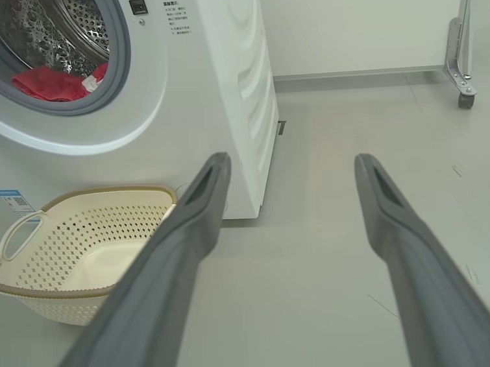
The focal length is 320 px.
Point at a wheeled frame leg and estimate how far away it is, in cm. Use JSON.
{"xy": [454, 28], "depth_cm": 96.2}
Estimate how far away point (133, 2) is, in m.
0.442
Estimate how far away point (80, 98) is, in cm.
54.2
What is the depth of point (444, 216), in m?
0.652
